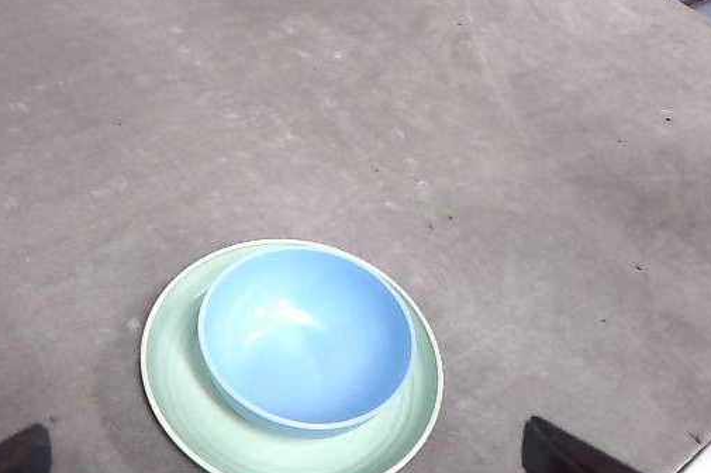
From the hand camera, give the plate at (261, 461)'s vertical offset from the gripper centerline.
(a) down: 17.0 cm
(b) up: 17.0 cm
Answer: a
The plate at (261, 461): how far in front of the fingers, along the direction the hand points?
(a) 22.8 cm
(b) 60.3 cm
(c) 37.0 cm
Answer: a
Does the plate at (261, 461) lie left or right of the jaws?
(a) left
(b) right
Answer: a
Project the fingertip-to-bowl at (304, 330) vector onto the approach axis: how long is it?
(a) 130.8 cm
(b) 63.6 cm
(c) 30.9 cm
Answer: c
